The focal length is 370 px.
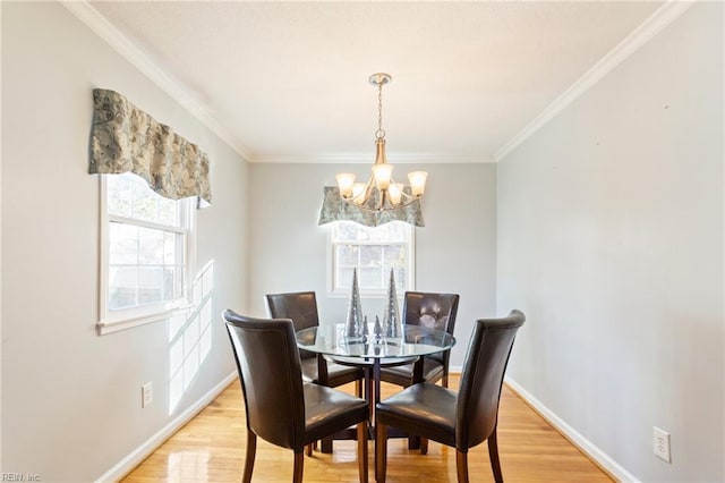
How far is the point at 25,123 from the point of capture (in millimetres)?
1505

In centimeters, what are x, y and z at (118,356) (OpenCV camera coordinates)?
(-133, 63, 204)

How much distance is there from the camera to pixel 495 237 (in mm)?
4113

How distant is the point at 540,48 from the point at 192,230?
8.60 feet

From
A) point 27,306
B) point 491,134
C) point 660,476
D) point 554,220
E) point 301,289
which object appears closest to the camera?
point 27,306

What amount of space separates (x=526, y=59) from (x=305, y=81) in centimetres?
135

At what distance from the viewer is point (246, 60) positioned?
7.16ft

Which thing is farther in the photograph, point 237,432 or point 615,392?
point 237,432

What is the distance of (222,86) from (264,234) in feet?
6.26

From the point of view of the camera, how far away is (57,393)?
5.42 feet

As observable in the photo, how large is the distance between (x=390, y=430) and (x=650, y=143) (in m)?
2.17

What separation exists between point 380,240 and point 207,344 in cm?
202

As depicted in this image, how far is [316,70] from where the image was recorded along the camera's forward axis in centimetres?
229

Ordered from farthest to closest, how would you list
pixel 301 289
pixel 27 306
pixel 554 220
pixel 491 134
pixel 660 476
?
pixel 301 289 → pixel 491 134 → pixel 554 220 → pixel 660 476 → pixel 27 306

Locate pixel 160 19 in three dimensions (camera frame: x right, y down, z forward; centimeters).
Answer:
(-99, -108, 183)

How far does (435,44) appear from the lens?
2.00 meters

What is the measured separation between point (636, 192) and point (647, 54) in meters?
0.69

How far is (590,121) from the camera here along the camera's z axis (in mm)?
2383

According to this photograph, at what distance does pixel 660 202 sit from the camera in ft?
5.94

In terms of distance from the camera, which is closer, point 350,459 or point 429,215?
point 350,459

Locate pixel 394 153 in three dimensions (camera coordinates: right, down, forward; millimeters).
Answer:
(349, -950, 4047)

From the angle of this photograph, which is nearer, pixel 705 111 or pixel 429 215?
pixel 705 111

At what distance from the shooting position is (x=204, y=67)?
228cm
